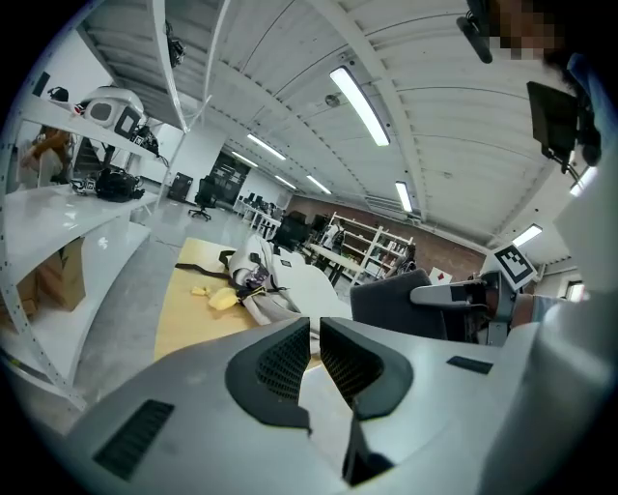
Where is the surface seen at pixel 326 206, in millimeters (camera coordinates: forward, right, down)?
(5623, 585, -1591)

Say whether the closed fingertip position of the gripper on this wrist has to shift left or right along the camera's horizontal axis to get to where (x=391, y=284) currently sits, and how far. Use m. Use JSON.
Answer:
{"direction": "right", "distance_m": 0.114}

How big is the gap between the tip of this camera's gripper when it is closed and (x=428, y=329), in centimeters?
17.2

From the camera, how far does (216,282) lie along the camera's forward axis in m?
0.381

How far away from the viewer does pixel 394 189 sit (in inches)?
134.48

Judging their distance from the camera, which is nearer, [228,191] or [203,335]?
[203,335]

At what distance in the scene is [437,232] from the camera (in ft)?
11.551

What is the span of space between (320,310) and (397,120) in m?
2.350

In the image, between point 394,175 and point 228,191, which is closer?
point 394,175

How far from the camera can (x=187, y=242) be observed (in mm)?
489

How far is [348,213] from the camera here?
5.242 m

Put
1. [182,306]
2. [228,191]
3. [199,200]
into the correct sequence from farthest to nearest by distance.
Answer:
[228,191]
[199,200]
[182,306]

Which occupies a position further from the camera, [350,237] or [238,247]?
[350,237]

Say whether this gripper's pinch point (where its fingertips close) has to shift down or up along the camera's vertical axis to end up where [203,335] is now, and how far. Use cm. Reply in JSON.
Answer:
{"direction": "down", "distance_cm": 11.5}

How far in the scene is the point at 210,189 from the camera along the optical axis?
3434 millimetres

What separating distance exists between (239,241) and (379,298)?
3.504 m

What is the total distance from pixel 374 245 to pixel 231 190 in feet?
17.369

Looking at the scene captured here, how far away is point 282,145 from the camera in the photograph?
12.377 ft

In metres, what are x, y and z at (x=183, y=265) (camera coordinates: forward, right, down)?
(0.353, -0.381, 0.055)

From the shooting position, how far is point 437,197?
2629 millimetres

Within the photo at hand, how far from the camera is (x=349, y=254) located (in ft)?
15.878

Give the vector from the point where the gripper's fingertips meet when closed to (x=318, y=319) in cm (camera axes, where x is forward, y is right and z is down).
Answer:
(22.7, 0.7, 12.5)

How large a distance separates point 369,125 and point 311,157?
2664mm

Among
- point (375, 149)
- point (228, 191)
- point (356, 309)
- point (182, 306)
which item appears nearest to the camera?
point (356, 309)

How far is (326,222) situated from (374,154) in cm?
274.0

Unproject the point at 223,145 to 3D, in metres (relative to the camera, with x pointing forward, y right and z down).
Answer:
(4.271, -3.254, -3.733)

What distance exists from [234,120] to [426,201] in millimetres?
5616
